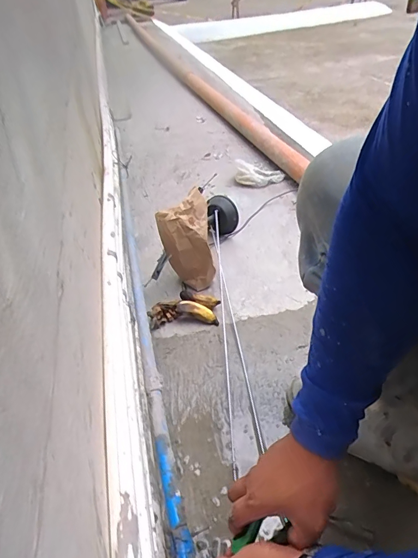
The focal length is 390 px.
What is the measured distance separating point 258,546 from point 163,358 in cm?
46.8

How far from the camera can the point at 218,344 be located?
853 millimetres

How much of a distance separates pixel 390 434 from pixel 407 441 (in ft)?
0.077

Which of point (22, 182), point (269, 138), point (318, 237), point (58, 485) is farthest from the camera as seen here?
point (269, 138)

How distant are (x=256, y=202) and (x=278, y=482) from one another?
43.16 inches

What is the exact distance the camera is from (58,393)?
0.919 feet

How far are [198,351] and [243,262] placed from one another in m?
0.342

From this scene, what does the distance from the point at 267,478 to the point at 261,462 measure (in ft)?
0.096

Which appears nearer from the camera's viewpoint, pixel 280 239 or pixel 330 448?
pixel 330 448

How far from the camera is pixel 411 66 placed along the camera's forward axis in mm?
261

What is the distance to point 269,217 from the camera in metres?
1.269

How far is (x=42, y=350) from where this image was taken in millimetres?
256

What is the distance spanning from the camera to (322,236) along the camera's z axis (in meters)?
0.489

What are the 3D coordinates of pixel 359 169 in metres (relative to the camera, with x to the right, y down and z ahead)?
(0.130, -0.094, 0.337)

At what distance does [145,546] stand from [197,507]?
274 mm

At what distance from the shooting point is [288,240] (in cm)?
115.8

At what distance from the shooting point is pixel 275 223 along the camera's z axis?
1.247 metres

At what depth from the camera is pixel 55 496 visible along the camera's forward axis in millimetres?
234

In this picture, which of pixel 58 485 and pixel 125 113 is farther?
pixel 125 113

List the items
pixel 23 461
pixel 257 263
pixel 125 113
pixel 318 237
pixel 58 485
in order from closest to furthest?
pixel 23 461
pixel 58 485
pixel 318 237
pixel 257 263
pixel 125 113

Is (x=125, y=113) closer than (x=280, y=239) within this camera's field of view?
No

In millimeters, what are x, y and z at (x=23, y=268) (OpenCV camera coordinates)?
(-117, -6, 246)

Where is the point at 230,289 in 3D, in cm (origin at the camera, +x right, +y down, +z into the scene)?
(5.4, 2.7, 100.2)
